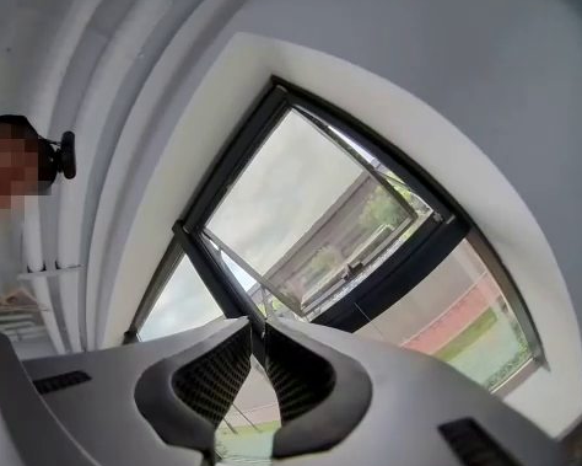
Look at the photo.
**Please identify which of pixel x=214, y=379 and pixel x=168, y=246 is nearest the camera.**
Pixel x=214, y=379.

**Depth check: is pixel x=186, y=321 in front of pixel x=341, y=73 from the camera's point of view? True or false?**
False.

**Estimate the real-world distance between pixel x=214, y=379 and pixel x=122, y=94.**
916 mm.

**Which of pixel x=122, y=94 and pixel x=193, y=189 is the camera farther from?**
Pixel x=193, y=189.

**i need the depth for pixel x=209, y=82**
507 mm.

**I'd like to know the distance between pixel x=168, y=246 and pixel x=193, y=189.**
438 mm.

